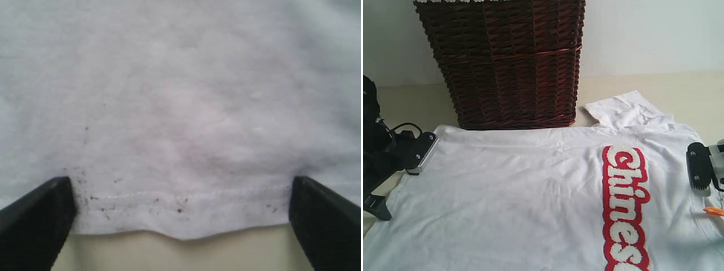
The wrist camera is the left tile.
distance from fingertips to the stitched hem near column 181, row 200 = 0.005m
